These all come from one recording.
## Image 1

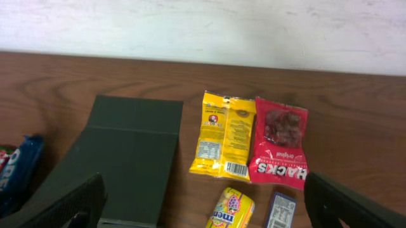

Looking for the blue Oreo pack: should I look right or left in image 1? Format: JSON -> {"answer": "left"}
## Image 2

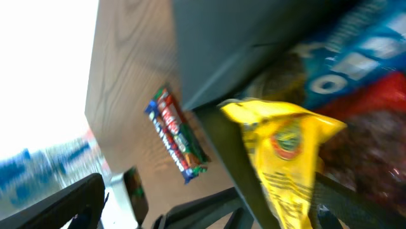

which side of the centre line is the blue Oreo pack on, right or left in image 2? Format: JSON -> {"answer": "right"}
